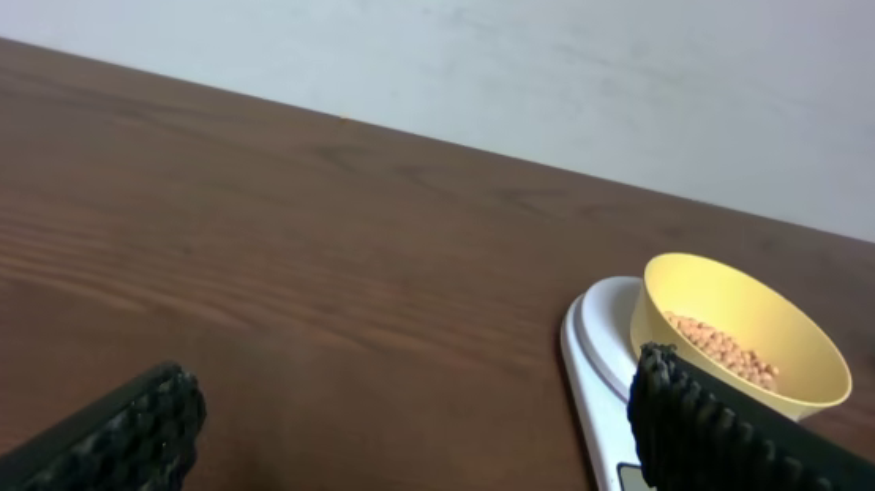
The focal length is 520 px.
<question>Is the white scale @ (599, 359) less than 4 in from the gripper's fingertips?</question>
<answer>No</answer>
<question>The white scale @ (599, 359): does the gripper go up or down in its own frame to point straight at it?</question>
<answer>Down</answer>
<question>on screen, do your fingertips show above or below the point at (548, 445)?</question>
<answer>Above</answer>
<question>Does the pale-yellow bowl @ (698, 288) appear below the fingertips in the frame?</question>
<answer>No</answer>
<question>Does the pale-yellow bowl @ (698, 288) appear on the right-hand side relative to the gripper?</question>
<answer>Yes</answer>
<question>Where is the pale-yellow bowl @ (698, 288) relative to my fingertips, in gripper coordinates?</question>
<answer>Right 7.7 in, down 5.2 in, forward 8.8 in</answer>
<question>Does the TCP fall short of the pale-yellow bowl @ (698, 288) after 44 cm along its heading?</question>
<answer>No</answer>
